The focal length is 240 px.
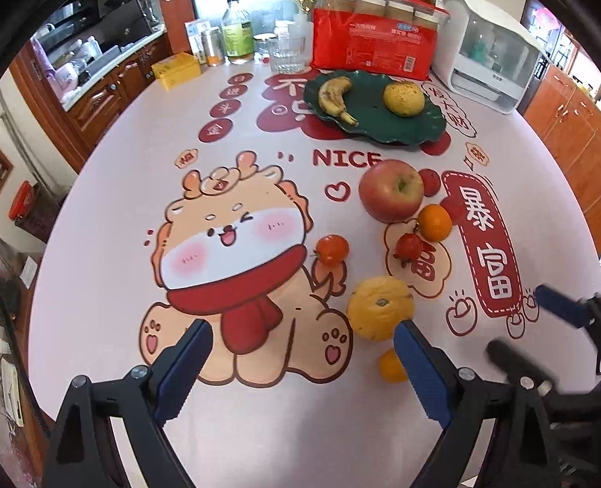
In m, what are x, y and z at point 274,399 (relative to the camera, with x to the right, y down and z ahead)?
(-0.021, 0.126, 0.167)

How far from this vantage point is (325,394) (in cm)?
16.9

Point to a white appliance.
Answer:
(490, 53)

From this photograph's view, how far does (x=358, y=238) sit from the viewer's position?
0.764 ft

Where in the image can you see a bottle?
[237, 32]

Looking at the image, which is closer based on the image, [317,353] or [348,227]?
[317,353]

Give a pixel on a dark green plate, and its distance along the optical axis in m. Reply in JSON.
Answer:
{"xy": [419, 132], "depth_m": 0.303}

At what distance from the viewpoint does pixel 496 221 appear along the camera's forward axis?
24.5cm

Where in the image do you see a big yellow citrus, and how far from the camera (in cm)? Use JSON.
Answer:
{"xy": [380, 308], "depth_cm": 15.5}

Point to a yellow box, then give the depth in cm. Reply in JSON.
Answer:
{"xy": [176, 70], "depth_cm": 39.5}

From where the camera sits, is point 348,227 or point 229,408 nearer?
point 229,408

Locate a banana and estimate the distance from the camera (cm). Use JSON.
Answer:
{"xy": [335, 97], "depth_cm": 29.5}

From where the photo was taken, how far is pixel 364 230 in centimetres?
23.7

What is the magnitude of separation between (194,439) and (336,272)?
20.6cm

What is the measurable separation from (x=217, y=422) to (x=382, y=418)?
0.141m

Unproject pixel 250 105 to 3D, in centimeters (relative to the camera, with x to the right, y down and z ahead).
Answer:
(-8.3, -23.2, 35.0)

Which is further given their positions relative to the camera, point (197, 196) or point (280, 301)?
point (197, 196)

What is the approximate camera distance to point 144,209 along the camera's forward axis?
10.08 inches

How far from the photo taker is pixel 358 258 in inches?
8.81

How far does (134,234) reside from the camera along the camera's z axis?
240 millimetres

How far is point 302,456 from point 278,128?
38.1 cm

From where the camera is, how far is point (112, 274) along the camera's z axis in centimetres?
21.7

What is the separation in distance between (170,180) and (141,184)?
1.95 inches
